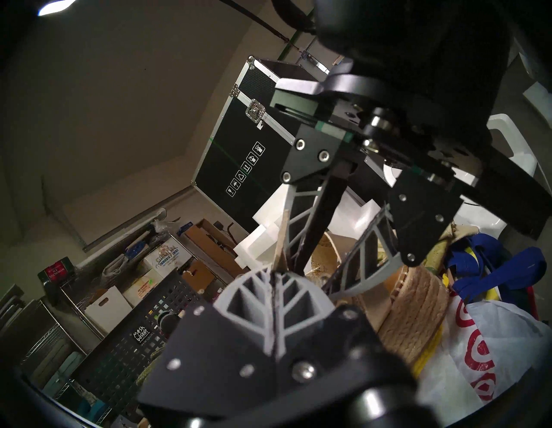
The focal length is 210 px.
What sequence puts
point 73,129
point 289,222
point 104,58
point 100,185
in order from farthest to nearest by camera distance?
1. point 100,185
2. point 73,129
3. point 104,58
4. point 289,222

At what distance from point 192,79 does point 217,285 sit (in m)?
2.754

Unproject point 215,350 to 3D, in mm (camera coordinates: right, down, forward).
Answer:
(-16, 36, 51)

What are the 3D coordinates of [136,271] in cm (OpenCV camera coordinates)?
(-143.2, 61.4, 201.5)

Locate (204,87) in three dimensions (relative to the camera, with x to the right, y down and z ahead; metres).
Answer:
(-1.061, -1.886, 2.982)

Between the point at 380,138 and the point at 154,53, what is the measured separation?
9.344 ft

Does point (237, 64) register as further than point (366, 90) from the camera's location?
Yes

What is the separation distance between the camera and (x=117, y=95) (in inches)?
75.85

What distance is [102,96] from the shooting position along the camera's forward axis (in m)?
1.786

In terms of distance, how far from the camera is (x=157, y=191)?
117.42 inches

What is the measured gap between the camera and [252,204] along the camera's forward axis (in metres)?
1.543

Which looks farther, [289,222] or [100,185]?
[100,185]

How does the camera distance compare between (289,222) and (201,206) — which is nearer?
(289,222)

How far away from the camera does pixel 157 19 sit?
1.637 metres

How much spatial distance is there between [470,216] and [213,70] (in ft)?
11.587

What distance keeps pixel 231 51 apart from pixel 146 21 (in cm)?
150.6

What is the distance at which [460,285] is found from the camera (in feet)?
0.680

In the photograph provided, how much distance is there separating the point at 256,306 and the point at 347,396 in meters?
0.050

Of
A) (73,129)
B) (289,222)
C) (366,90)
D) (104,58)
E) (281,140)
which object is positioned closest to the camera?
(366,90)

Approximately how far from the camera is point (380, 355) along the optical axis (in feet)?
0.153

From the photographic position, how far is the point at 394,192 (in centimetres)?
8.6

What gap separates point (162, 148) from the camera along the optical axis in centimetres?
316.0

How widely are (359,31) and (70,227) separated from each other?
9.950ft
